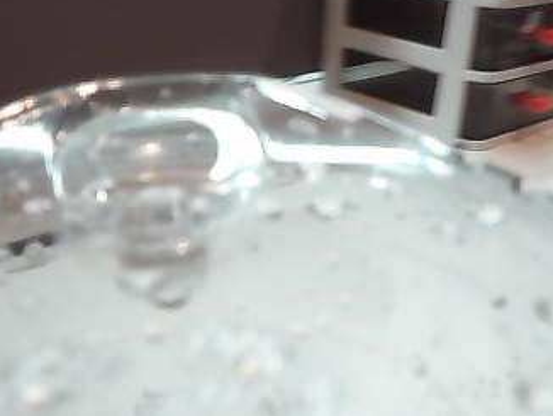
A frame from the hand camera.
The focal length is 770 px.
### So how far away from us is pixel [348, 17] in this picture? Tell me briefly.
62.3cm, roughly.

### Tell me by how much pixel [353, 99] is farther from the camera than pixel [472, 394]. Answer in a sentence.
Pixel [353, 99] is 34.4cm farther back.

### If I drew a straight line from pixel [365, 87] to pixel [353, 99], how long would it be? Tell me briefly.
Just about 1.6cm.

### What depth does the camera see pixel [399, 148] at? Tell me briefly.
Roughly 55.1cm from the viewpoint.

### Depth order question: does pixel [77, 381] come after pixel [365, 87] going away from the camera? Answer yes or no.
no

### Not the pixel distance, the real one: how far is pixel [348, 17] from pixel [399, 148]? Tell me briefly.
Roughly 13.2cm.

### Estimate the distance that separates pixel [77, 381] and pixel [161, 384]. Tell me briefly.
Approximately 3.3cm.

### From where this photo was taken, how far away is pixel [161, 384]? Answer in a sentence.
That's 29.7cm.

